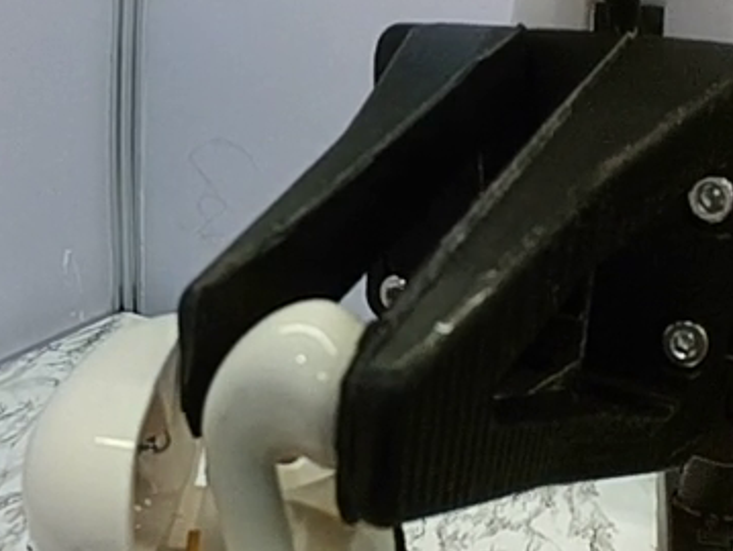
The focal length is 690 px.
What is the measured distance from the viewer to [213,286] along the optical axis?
0.064 m

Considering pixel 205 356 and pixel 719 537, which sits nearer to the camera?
pixel 205 356

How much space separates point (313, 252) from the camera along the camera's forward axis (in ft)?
0.237

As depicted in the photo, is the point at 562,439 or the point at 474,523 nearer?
the point at 562,439

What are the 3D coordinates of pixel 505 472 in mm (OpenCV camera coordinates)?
(14, 20, 68)

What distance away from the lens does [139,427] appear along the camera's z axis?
7.5cm

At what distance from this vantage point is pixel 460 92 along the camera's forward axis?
3.62 inches

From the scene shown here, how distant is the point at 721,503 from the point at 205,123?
740 millimetres

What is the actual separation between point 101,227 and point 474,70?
0.898 m

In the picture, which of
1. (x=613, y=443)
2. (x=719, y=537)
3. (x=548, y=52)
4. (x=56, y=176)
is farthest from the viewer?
(x=56, y=176)

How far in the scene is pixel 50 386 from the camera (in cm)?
68.8

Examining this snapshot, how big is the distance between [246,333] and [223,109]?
84.1cm

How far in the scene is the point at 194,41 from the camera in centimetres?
84.7

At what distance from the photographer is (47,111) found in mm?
771

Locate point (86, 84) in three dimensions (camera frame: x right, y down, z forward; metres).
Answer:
(-0.366, -0.250, 0.829)

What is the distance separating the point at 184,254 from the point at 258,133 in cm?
21.0

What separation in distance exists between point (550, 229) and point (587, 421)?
0.030 m

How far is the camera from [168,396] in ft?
0.274

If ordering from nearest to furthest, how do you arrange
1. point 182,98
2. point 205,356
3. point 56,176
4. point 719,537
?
point 205,356
point 719,537
point 56,176
point 182,98

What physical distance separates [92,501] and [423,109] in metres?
0.062

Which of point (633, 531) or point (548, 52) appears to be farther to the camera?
point (633, 531)

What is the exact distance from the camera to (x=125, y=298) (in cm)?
97.5

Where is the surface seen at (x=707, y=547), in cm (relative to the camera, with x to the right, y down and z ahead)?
(27.6, 22.0, 48.2)
